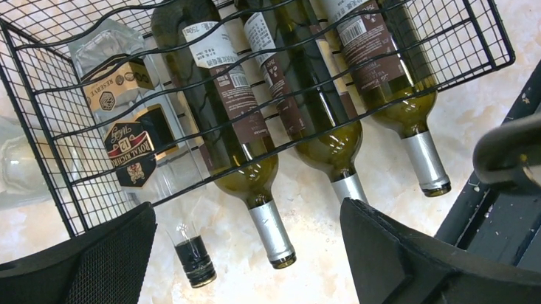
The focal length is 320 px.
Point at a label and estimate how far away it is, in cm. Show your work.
Position in the image: (139, 135)
Edges: (110, 161), (172, 136)
Apparent size = √((172 - 110)² + (161 - 136)²) = 67 px
Real size ≈ 6.5 cm
Depth = focal length · real size / apparent size = 320 · 6.5 / 67 = 31.0 cm
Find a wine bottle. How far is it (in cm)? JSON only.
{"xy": [221, 99], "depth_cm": 30.3}
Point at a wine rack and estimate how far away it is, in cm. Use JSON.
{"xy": [460, 49], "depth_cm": 39.4}
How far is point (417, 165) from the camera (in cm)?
33.8
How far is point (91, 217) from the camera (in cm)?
38.2
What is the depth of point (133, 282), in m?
0.119
